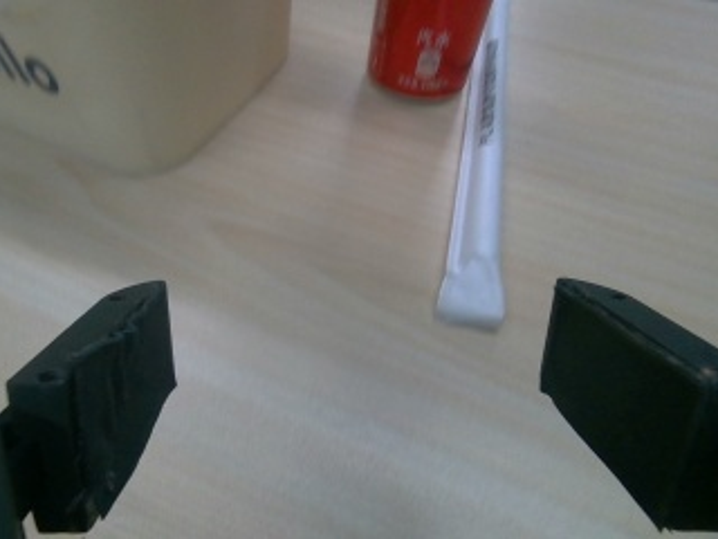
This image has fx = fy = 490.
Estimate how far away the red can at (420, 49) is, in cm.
24.7
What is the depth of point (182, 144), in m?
0.223
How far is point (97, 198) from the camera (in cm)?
21.7
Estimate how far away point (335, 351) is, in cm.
17.9
